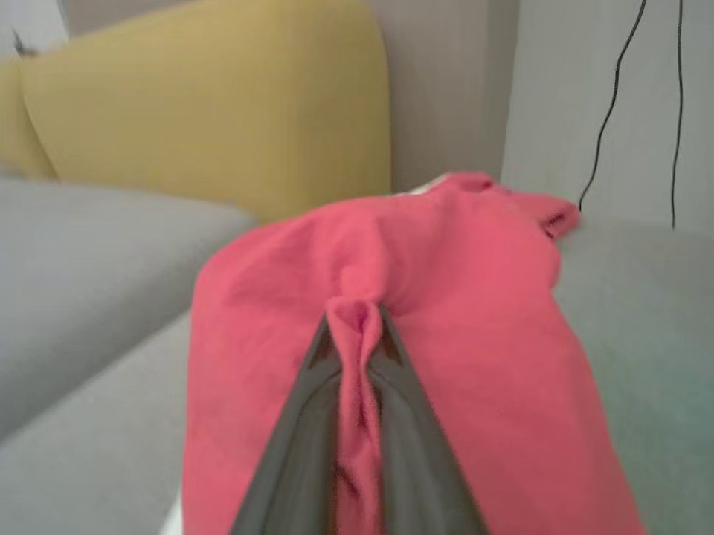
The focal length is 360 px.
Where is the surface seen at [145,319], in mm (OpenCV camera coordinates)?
(-270, 66, 456)

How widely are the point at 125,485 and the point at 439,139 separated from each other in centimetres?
78.1

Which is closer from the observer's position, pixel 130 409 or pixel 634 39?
pixel 130 409

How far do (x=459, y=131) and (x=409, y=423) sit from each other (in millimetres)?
790

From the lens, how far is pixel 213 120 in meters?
0.672

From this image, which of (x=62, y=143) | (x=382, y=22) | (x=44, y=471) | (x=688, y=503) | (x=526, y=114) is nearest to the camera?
(x=688, y=503)

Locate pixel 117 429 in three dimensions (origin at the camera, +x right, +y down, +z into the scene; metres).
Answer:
(-0.154, 0.105, 0.225)

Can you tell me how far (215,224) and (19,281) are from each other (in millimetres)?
270

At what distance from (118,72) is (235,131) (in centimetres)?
37.0

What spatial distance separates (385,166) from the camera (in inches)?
32.50

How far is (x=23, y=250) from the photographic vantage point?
1.737 ft

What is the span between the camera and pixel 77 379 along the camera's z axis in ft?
1.265

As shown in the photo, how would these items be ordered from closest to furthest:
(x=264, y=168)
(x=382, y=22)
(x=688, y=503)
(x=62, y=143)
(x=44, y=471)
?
(x=688, y=503)
(x=44, y=471)
(x=264, y=168)
(x=382, y=22)
(x=62, y=143)

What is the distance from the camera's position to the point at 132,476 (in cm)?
19.2

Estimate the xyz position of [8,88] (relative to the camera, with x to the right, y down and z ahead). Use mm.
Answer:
(-1151, -597, 1157)

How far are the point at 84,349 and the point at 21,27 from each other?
77.62 inches

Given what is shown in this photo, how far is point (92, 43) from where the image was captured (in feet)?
2.861

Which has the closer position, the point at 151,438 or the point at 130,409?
the point at 151,438

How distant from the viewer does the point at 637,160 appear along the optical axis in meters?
0.838

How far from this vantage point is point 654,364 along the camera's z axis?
0.241 m

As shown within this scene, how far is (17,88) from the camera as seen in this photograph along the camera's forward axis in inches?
44.67

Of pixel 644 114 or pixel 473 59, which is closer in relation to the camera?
pixel 473 59

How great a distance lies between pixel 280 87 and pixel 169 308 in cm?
37.7
